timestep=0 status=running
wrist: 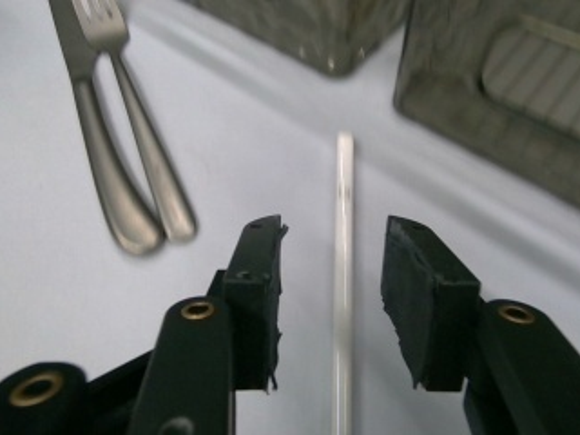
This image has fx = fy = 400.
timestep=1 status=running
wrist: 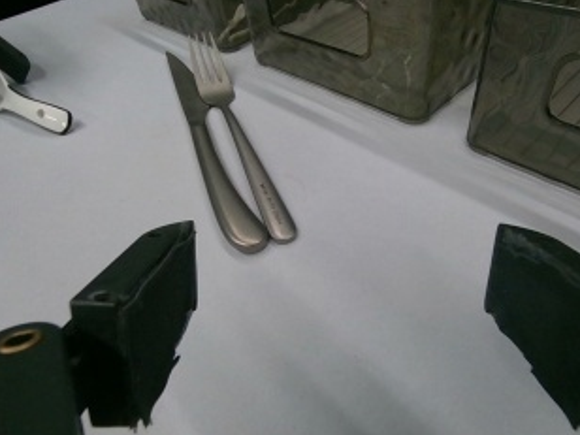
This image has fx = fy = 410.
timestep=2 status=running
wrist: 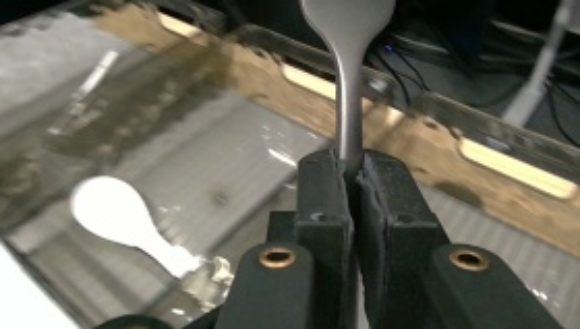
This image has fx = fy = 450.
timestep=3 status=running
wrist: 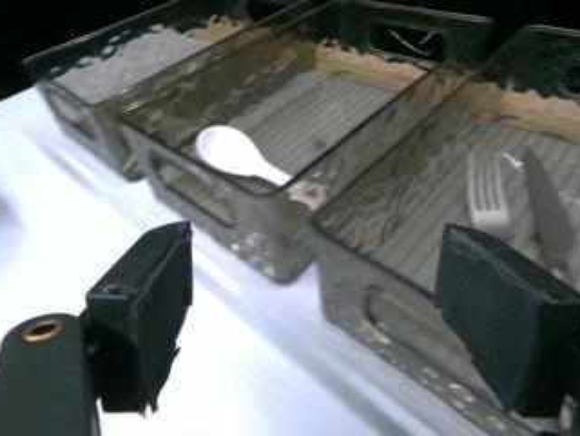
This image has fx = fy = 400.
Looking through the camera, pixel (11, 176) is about 14.5 in away.
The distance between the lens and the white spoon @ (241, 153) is 12.8 in.
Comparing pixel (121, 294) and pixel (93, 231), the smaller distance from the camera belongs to pixel (121, 294).
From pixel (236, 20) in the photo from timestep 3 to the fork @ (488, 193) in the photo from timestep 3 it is 15.3 in.
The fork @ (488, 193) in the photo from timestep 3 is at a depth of 11.1 in.
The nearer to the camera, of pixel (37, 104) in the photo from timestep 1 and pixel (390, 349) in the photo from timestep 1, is pixel (390, 349) in the photo from timestep 1.
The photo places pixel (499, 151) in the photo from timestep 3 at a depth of 12.4 in.
